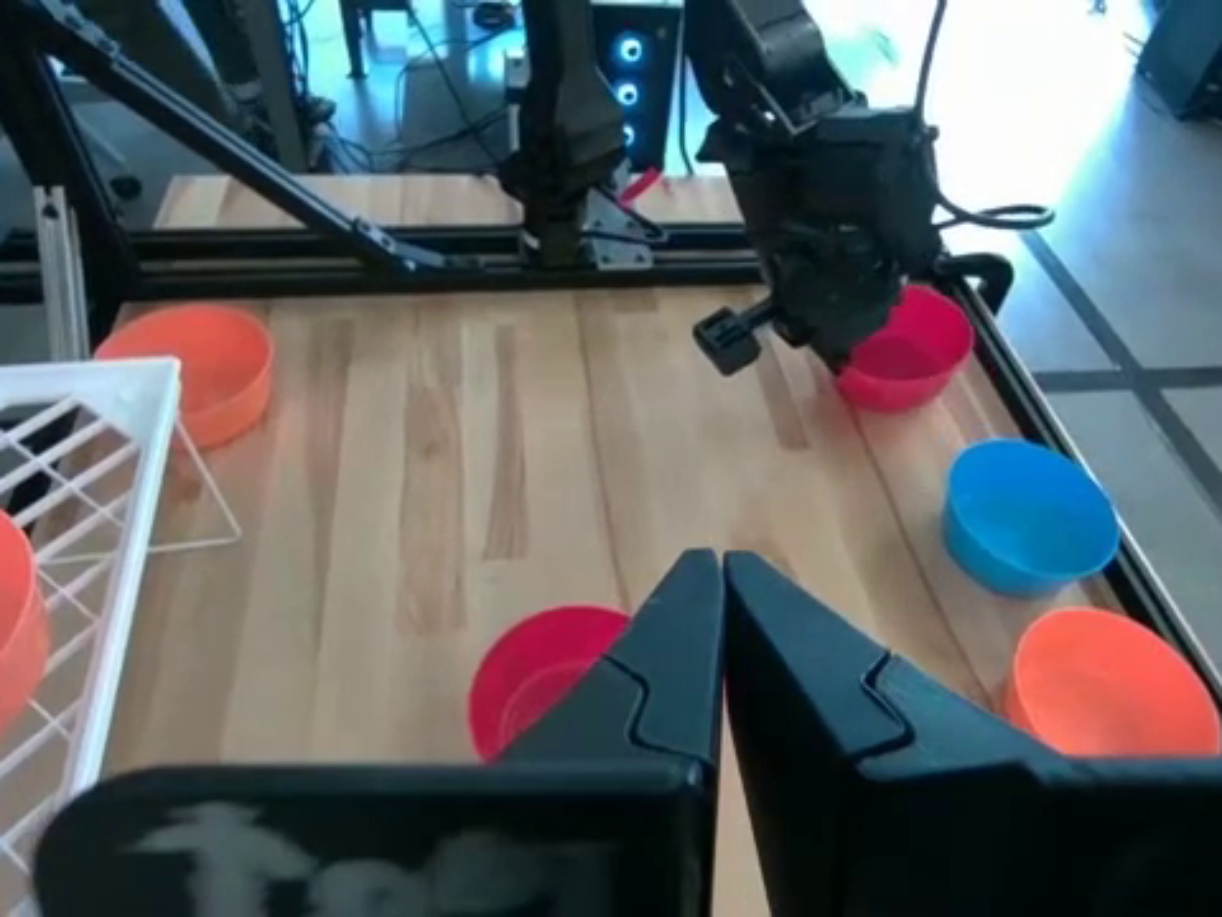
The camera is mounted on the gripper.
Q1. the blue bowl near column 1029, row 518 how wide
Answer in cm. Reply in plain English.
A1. The real width of the blue bowl near column 1029, row 518 is roughly 12.0 centimeters.

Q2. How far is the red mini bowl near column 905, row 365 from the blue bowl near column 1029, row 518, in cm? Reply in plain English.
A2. The distance from the red mini bowl near column 905, row 365 to the blue bowl near column 1029, row 518 is 17.3 centimeters.

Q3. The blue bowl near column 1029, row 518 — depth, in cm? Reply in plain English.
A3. From the viewpoint of this photo, the blue bowl near column 1029, row 518 is 60.9 centimeters away.

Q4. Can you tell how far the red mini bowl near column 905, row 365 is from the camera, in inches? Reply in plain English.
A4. The red mini bowl near column 905, row 365 appears at a camera distance of 28.1 inches.

